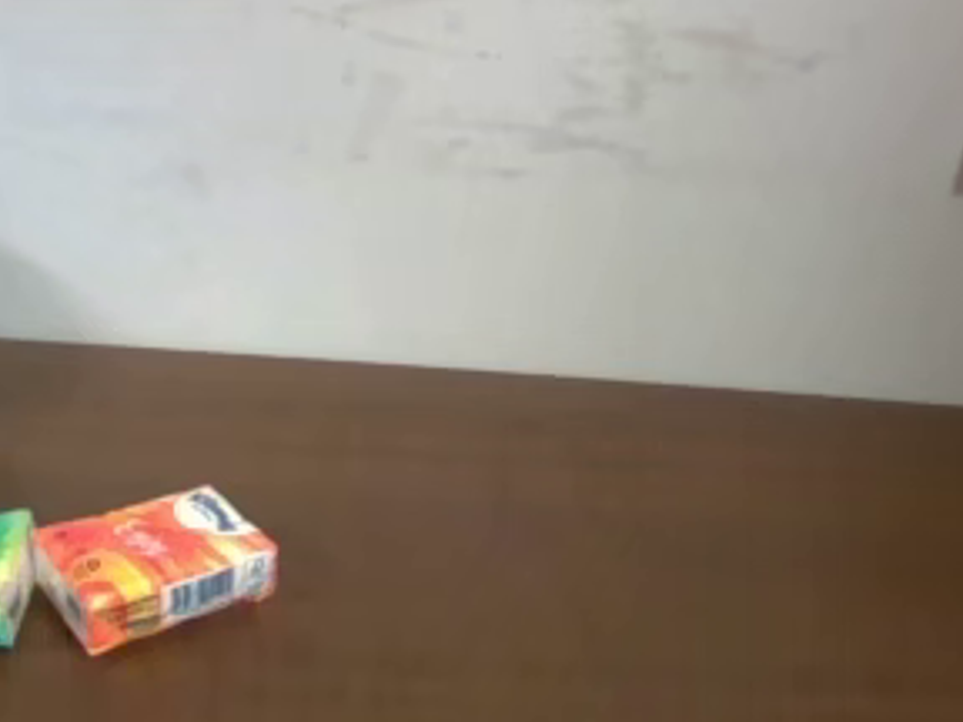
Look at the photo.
At full length, the box at (148, 566) measures close to 77 millimeters.
